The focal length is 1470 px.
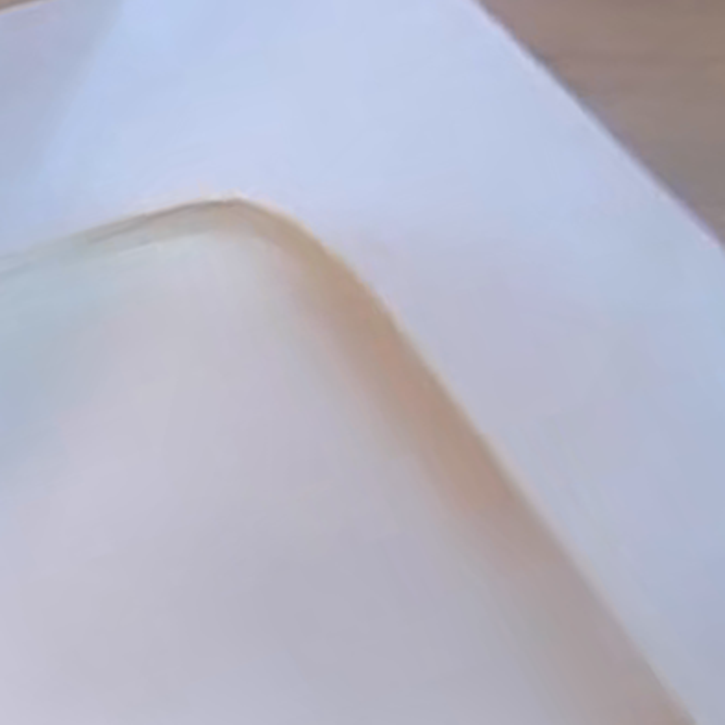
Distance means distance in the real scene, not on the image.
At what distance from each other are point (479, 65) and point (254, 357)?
9.7 cm

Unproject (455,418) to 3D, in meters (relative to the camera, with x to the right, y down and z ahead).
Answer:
(0.015, 0.009, 0.245)

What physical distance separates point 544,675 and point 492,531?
0.024 m

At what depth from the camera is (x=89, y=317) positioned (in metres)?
0.256

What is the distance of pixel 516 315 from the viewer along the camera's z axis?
1.109 ft

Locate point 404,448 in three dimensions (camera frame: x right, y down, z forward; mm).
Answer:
(7, 14, 244)

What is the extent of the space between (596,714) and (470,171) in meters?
0.143

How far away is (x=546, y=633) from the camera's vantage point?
0.226 m

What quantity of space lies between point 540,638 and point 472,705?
1.5 centimetres

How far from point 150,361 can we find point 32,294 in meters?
0.026

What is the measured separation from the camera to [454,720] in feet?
0.728

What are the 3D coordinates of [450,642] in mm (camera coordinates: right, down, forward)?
(13, 43, 229)

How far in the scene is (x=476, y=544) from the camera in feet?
0.771

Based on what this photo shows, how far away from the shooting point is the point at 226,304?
258 mm

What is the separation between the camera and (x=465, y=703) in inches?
8.78

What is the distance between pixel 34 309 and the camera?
256mm

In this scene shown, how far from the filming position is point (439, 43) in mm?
321
